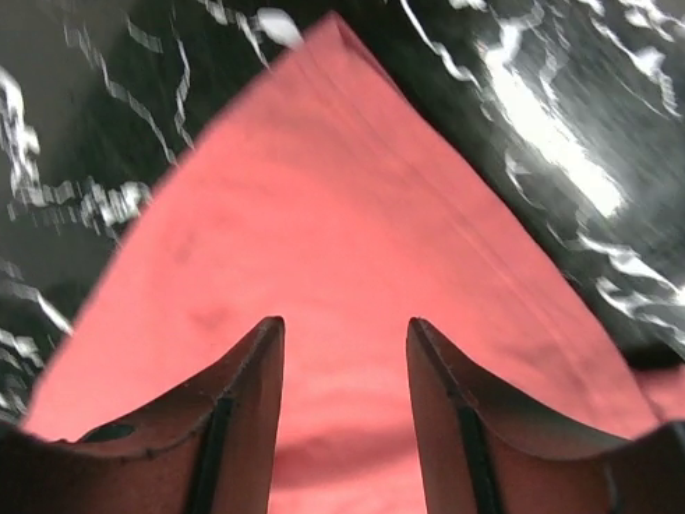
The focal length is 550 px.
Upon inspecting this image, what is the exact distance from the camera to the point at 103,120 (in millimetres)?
228

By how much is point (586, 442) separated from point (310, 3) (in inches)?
6.90

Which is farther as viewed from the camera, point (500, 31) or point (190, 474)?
point (500, 31)

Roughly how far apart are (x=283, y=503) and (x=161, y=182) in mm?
226

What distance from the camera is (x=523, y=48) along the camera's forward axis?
193mm

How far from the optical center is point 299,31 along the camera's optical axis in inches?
7.85

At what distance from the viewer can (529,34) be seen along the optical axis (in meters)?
0.190

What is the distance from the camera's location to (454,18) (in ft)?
0.625

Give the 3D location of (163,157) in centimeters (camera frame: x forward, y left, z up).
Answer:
(23.4, 7.6, 4.2)

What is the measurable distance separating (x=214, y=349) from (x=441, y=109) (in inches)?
6.49

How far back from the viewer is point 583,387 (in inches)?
10.64

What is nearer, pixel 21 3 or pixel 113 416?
pixel 21 3

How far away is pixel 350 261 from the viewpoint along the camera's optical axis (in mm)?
249

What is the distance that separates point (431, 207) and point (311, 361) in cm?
10.6

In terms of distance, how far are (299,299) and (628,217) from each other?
149mm

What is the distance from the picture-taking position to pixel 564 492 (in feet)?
0.154

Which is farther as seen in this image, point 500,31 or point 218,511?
point 500,31

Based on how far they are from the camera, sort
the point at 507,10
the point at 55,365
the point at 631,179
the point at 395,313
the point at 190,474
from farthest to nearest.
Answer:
1. the point at 55,365
2. the point at 395,313
3. the point at 631,179
4. the point at 507,10
5. the point at 190,474

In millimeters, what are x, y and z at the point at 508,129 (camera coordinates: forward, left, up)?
(209, -64, 49)

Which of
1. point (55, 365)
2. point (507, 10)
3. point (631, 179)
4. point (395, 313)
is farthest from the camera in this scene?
point (55, 365)

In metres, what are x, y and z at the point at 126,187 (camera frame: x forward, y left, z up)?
(0.244, 0.096, 0.031)

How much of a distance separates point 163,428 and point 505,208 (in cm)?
18.1

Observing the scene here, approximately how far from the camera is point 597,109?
201 millimetres
